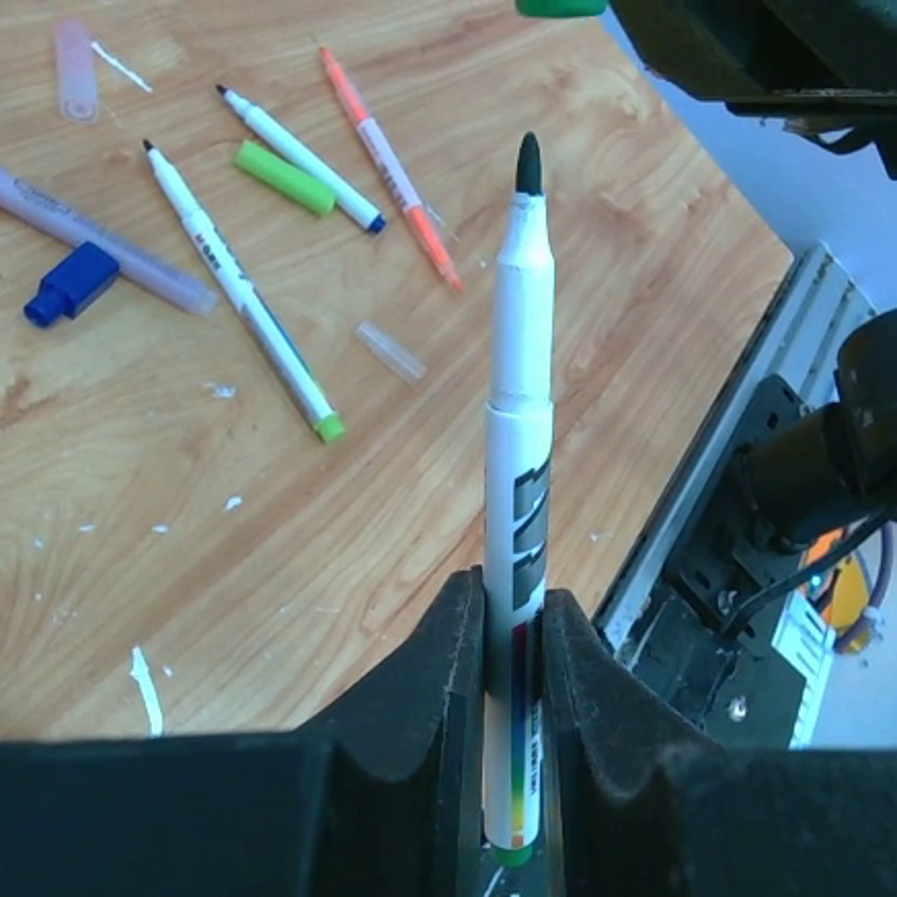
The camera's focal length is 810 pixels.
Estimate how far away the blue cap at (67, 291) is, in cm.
27.3
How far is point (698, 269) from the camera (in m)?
0.523
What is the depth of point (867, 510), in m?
0.390
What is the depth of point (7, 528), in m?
0.229
